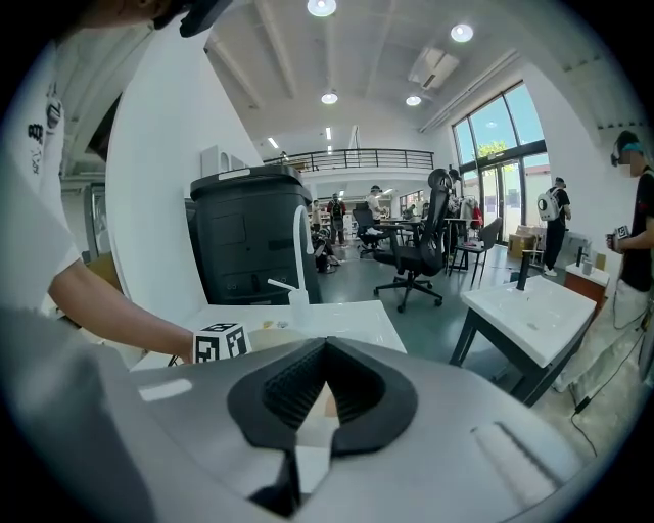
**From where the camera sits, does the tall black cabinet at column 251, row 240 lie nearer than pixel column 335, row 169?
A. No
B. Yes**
B

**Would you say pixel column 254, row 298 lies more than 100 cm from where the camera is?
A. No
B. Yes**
A

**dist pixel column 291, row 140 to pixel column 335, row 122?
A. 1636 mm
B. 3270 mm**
A

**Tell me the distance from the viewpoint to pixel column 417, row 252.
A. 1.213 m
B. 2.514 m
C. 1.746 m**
A

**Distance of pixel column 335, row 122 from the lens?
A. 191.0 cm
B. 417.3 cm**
B

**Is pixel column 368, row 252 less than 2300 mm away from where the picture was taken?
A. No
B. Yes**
A

